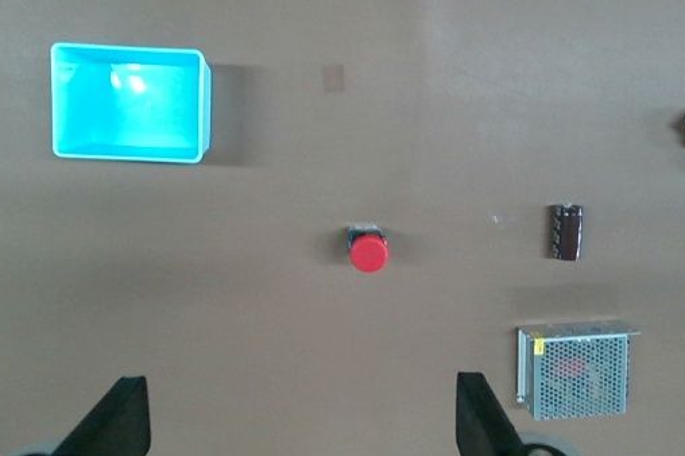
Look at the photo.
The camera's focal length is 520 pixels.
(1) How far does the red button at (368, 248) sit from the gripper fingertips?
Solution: 0.367 m.
